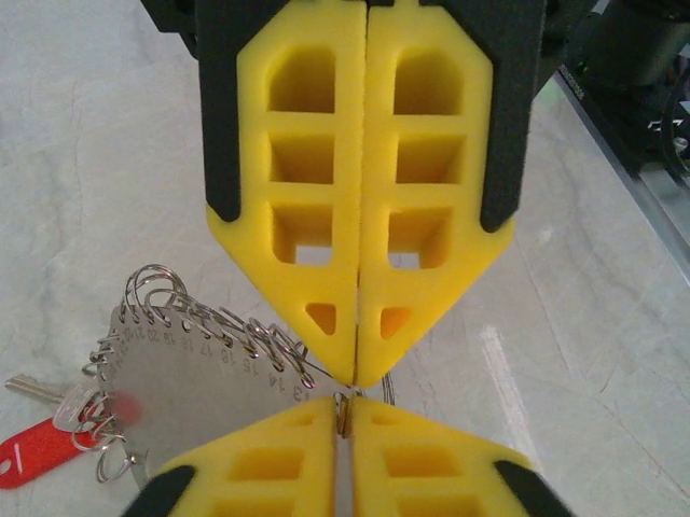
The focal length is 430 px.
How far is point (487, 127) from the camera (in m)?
0.065
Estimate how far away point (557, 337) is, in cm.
22.6
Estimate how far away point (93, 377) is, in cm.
20.2
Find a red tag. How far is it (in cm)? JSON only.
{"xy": [41, 447], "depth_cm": 18.3}
